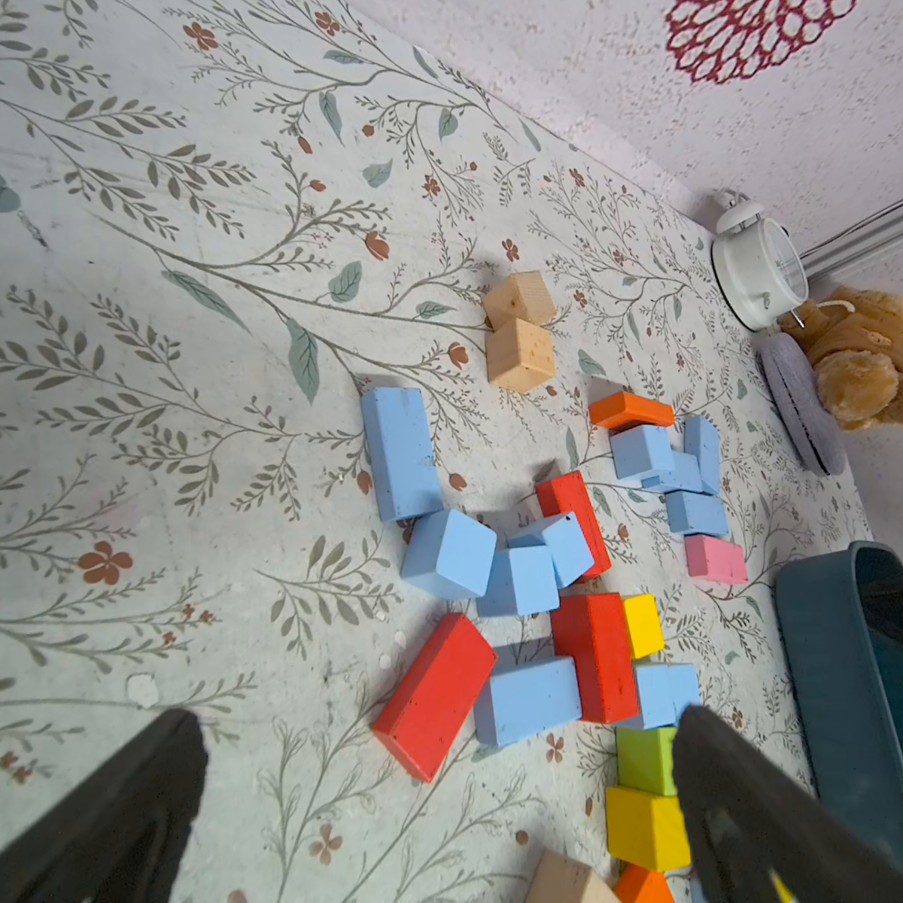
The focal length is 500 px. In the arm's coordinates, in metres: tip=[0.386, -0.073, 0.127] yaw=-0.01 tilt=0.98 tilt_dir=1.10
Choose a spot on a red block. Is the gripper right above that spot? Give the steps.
Red block: pixel (434, 695)
Where the gripper would land: (265, 695)
Offset right in the image ≈ 0.069 m
Offset up in the image ≈ -0.002 m
Image right, in the arm's axes = (cos(yaw), sin(yaw)) = (cos(-0.01), sin(-0.01)) = (1.000, -0.010)
Image up, in the arm's axes = (-sin(yaw), cos(yaw)) = (0.010, 1.000)
Move = offset right × image right + offset up × image up = 0.069 × (1.000, -0.010) + (-0.002) × (0.010, 1.000) = (0.069, -0.003) m
New position = tip + move = (0.386, -0.073) + (0.069, -0.003) = (0.455, -0.076) m
Distance to move = √(0.069² + (-0.003)²) = 0.069 m
Lined up (within 0.02 m)? 0.069 ≥ 0.02, so no
